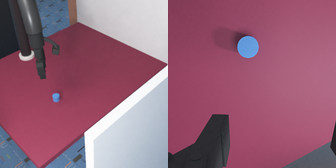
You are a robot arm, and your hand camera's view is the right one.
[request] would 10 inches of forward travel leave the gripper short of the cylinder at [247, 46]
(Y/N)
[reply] N.
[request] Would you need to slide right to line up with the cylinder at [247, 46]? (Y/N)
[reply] N.
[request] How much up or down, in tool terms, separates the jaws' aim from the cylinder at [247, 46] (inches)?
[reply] 1.3 inches up.
